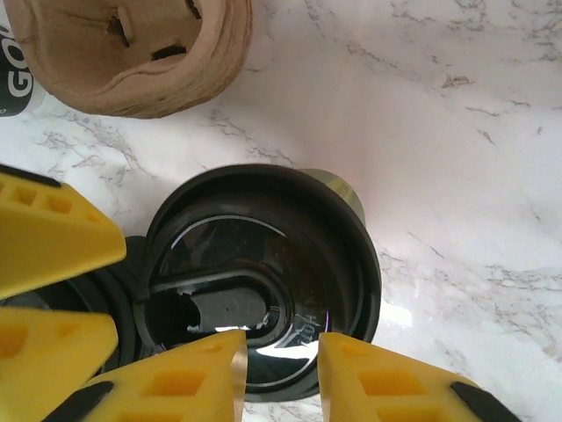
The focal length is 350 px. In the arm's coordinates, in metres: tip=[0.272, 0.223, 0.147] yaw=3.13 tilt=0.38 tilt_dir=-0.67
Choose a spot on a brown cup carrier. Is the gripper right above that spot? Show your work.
Brown cup carrier: pixel (132, 44)
Going straight down, the gripper lands at: (296, 322)
Gap right in the picture ≈ -0.120 m
Gap up in the picture ≈ 0.109 m
Picture right, in the arm's axes = (cos(yaw), sin(yaw)) = (cos(3.13), sin(3.13)) = (-1.000, 0.012)
Picture up, in the arm's axes = (-sin(yaw), cos(yaw)) = (-0.012, -1.000)
Move = gap right × picture right + gap up × picture up = -0.120 × (-1.000, 0.012) + 0.109 × (-0.012, -1.000) = (0.119, -0.110) m
Goal = tip + move = (0.272, 0.223) + (0.119, -0.110) = (0.391, 0.113) m
Length of the move = √(0.119² + (-0.110)²) = 0.162 m
Lined up (within 0.02 m)? 0.162 ≥ 0.02, so no
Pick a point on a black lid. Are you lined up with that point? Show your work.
Black lid: pixel (263, 272)
Going straight down, the gripper lands at: (296, 322)
Gap right in the picture ≈ -0.010 m
Gap up in the picture ≈ 0.015 m
Picture right, in the arm's axes = (cos(yaw), sin(yaw)) = (cos(3.13), sin(3.13)) = (-1.000, 0.012)
Picture up, in the arm's axes = (-sin(yaw), cos(yaw)) = (-0.012, -1.000)
Move = gap right × picture right + gap up × picture up = -0.010 × (-1.000, 0.012) + 0.015 × (-0.012, -1.000) = (0.010, -0.015) m
Goal = tip + move = (0.272, 0.223) + (0.010, -0.015) = (0.282, 0.208) m
Length of the move = √(0.010² + (-0.015)²) = 0.018 m
Lined up (within 0.02 m)? 0.018 < 0.02, so yes
